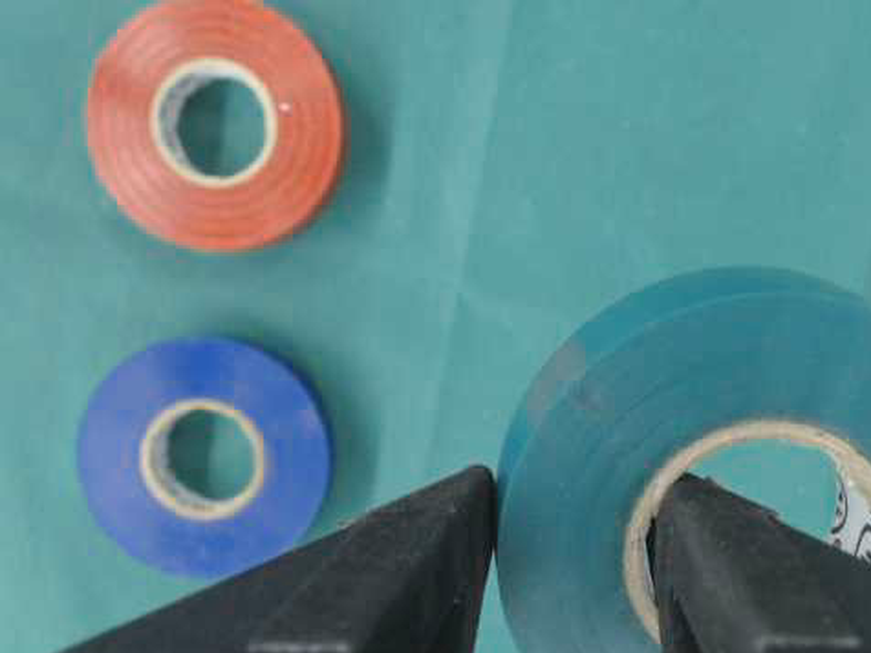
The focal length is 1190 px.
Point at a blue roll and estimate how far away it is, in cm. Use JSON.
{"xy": [189, 535], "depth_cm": 36.0}
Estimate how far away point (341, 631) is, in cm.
9.3
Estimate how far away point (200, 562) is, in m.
0.36
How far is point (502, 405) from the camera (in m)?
0.38
